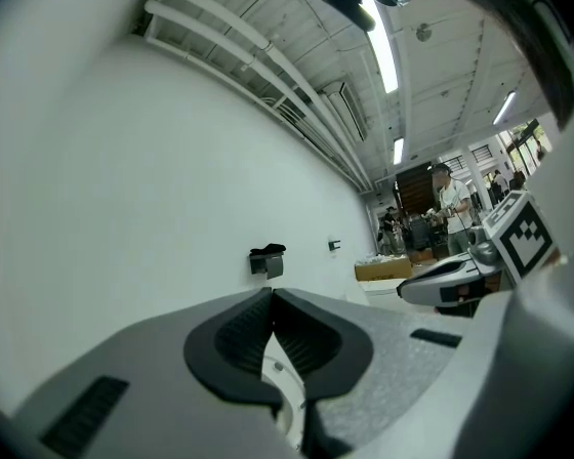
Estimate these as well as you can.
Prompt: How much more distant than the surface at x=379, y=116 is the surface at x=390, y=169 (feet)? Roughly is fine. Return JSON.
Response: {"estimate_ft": 7}

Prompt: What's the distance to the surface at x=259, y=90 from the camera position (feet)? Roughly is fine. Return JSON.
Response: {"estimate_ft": 4}

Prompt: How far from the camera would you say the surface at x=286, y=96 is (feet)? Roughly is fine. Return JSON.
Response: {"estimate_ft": 4}

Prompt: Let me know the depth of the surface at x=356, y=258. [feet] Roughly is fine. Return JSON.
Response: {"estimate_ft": 8}

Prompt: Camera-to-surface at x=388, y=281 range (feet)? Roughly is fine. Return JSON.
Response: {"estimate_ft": 6}

